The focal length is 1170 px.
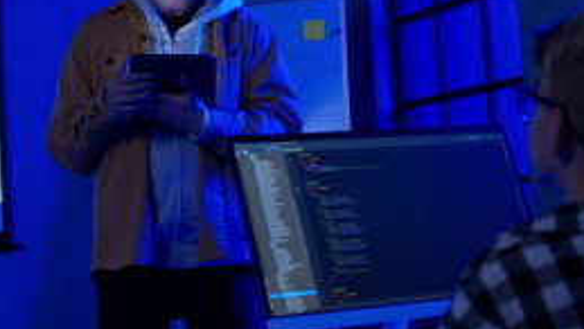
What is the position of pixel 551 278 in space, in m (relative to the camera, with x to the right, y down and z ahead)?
(0.25, 0.11, 1.15)

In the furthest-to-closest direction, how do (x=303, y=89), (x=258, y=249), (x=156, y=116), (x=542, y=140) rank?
(x=303, y=89) > (x=156, y=116) > (x=258, y=249) > (x=542, y=140)

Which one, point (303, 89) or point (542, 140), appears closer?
point (542, 140)

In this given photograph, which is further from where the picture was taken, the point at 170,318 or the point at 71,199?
the point at 71,199

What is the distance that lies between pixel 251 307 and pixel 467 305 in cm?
127

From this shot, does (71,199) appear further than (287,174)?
Yes

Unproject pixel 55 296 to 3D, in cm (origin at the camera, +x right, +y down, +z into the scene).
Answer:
(-92, 51, 456)

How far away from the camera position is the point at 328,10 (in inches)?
177

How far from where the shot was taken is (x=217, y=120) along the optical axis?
2.36 m

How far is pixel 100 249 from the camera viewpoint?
2.44m

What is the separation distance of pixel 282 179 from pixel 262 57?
0.73m

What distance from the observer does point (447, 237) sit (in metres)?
2.02

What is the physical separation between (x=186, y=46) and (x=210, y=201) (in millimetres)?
396

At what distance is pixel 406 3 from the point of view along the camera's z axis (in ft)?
15.4

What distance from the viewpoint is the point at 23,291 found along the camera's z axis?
14.8 ft

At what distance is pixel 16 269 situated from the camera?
14.8ft

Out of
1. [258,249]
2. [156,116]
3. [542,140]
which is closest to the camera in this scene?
[542,140]

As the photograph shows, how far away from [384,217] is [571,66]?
0.76 metres

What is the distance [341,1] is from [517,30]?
0.75m

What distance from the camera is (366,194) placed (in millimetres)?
1960

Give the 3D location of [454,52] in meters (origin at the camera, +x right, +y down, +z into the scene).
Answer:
(0.61, -0.42, 4.43)

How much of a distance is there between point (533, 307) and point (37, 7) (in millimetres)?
3731

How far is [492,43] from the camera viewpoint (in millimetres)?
4201
